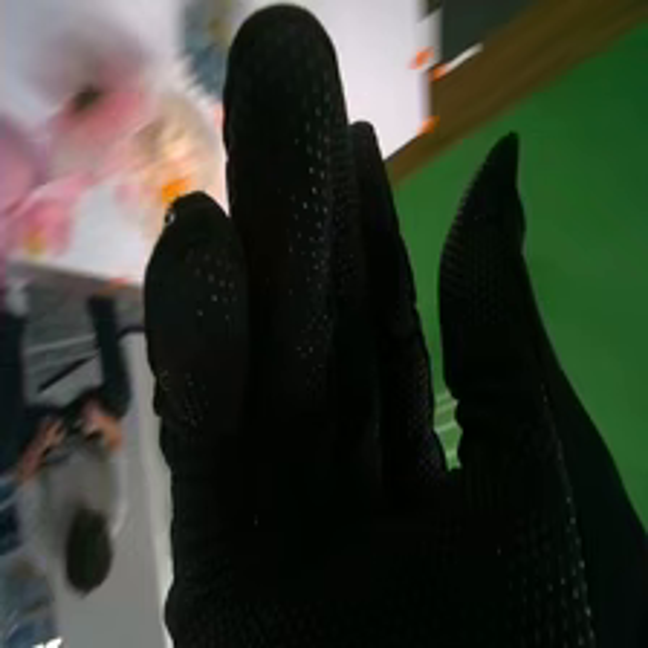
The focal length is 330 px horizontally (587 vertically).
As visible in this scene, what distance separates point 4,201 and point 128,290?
167 millimetres

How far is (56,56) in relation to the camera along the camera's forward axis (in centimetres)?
14.8

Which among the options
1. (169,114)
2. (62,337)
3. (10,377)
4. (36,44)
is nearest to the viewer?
(36,44)

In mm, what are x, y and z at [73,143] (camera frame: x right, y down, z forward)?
(-117, -47, 150)

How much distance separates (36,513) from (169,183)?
2.045 m

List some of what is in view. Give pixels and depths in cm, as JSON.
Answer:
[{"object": "pale orange flower", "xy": [172, 154], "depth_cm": 19.7}]

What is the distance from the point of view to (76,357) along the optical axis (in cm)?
235.0

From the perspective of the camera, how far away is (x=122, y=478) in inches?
74.28

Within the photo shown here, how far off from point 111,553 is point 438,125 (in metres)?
2.034

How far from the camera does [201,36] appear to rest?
16.7cm

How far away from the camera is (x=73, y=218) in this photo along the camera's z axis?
0.749ft

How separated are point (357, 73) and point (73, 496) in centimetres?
208.0

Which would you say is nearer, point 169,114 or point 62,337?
point 169,114

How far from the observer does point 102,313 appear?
1948 mm

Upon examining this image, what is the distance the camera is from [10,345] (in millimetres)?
1599

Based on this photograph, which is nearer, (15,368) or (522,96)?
(522,96)

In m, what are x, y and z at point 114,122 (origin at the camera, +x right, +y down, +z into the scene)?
(-0.103, -0.054, 0.156)

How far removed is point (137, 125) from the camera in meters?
0.169
